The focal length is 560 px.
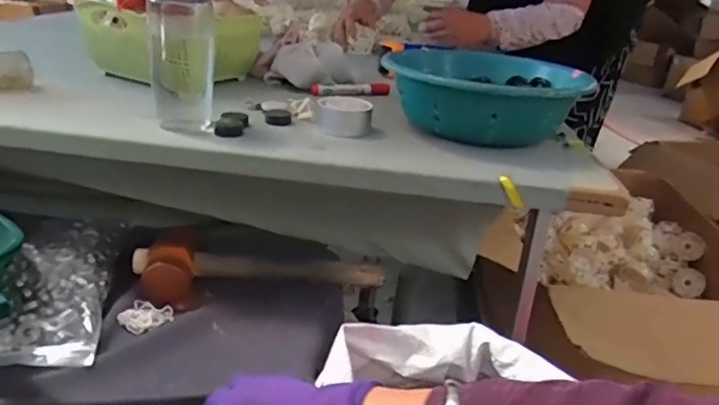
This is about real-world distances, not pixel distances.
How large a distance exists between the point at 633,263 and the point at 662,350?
43.7 cm

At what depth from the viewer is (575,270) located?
1264 mm

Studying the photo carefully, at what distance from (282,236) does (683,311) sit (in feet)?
2.197

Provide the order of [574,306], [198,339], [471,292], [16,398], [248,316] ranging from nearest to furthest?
1. [16,398]
2. [198,339]
3. [248,316]
4. [574,306]
5. [471,292]

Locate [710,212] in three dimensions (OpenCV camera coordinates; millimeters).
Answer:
(930, 25, 1477)

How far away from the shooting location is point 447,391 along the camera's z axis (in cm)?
39.9

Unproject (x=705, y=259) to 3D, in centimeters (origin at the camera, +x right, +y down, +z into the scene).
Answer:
(83.1, 13.7, 133.6)

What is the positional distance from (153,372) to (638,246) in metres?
1.151

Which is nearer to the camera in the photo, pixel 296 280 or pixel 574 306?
pixel 296 280

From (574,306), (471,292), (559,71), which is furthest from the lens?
(471,292)

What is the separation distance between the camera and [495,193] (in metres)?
0.579

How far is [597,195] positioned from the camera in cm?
56.1

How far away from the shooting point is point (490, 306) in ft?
4.194

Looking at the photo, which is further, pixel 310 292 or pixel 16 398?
pixel 310 292

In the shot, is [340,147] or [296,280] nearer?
[340,147]

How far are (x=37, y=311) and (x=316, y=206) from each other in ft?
1.133

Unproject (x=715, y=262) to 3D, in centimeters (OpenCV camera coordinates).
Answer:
(84.1, 14.1, 131.7)

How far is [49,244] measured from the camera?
2.152 feet

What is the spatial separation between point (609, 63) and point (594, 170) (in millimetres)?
1024

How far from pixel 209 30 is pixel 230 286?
0.304 meters

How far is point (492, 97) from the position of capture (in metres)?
0.617

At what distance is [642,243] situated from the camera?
1.311 meters

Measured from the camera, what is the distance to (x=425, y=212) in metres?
0.723
